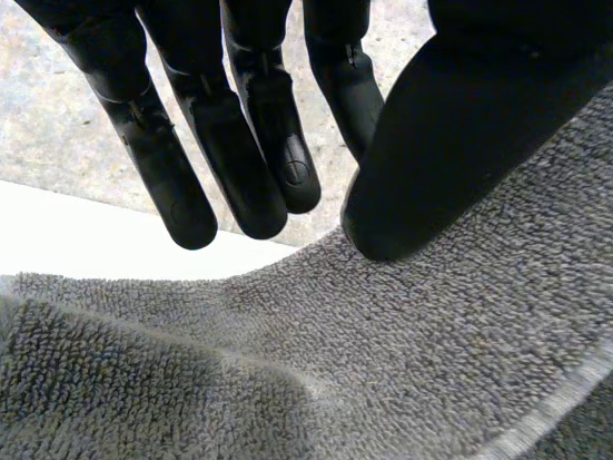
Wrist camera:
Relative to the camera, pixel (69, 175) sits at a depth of 58.2 cm.
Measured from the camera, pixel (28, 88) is 55.7 cm away.
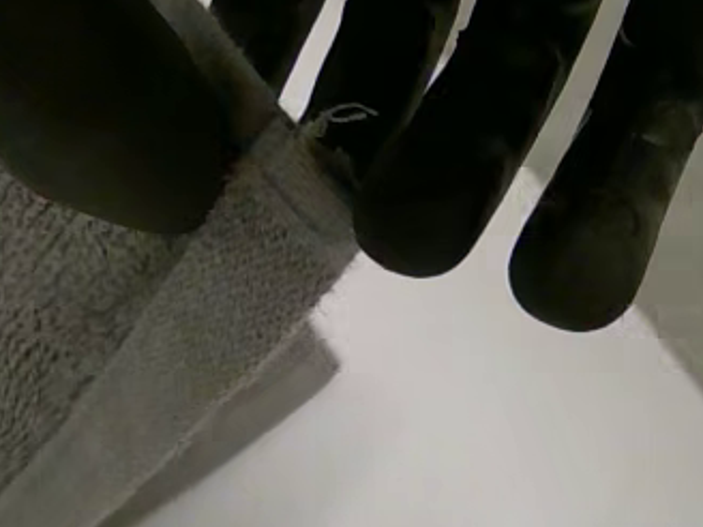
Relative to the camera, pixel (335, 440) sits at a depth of 41.3 cm.
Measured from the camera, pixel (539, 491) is 49.1 cm away.
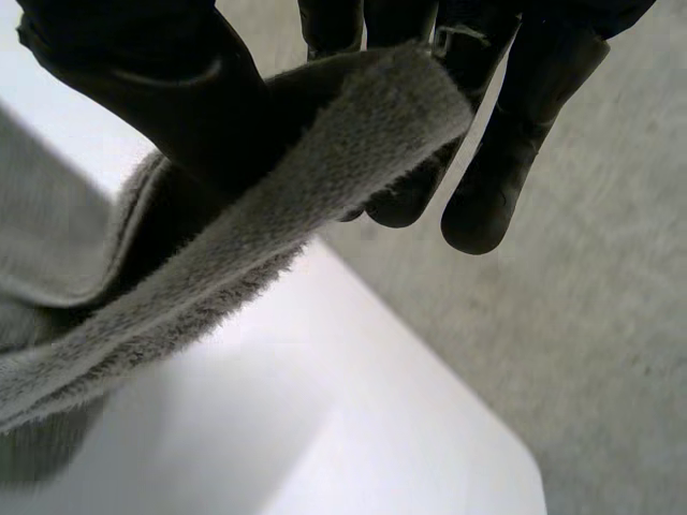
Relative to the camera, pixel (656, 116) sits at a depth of 55.2 cm.
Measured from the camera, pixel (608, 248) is 59.3 cm away.
